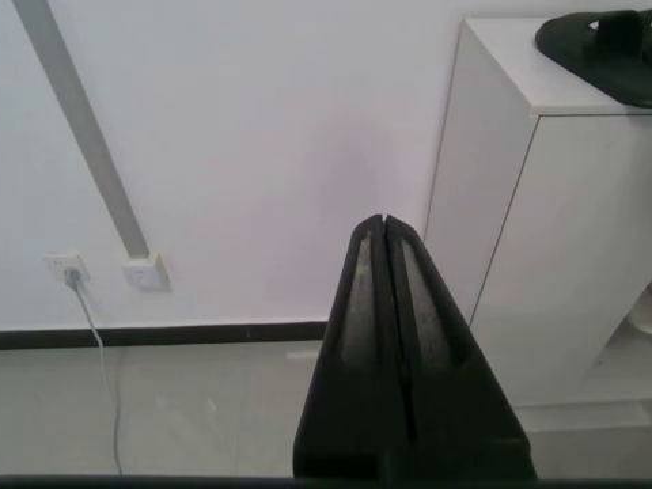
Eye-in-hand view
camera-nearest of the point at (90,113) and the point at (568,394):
the point at (90,113)
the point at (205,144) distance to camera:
74.6 cm
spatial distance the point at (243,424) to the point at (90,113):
68.3 cm
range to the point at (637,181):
46.8 cm
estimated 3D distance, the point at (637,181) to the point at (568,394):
52.4 cm
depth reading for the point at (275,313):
105.4 cm
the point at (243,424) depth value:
98.3 cm
